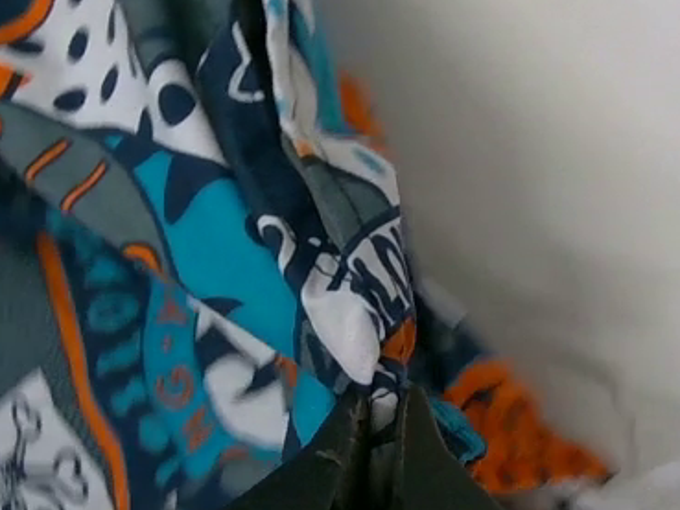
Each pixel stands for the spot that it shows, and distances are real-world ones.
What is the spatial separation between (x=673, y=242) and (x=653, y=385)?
0.060 meters

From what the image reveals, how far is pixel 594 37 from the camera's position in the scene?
0.307 metres

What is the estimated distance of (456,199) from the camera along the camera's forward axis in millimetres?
323

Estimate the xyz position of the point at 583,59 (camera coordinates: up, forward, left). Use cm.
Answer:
(8.4, 30.8, -10.5)

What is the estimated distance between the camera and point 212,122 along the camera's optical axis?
224 mm

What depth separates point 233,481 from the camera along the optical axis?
1.099 ft

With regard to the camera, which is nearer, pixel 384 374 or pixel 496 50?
pixel 384 374

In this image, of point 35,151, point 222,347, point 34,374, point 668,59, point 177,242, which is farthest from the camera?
point 34,374

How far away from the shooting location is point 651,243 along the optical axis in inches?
11.37

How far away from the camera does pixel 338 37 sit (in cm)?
35.3

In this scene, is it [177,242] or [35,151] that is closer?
[177,242]

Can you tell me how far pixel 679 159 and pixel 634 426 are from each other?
11.2 cm

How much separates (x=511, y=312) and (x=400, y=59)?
12.8 centimetres

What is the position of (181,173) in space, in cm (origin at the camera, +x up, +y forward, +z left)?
(2.4, 22.6, 4.7)

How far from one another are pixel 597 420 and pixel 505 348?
0.161 feet

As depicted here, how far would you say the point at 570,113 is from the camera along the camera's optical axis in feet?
1.008

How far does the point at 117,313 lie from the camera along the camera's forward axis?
14.81 inches
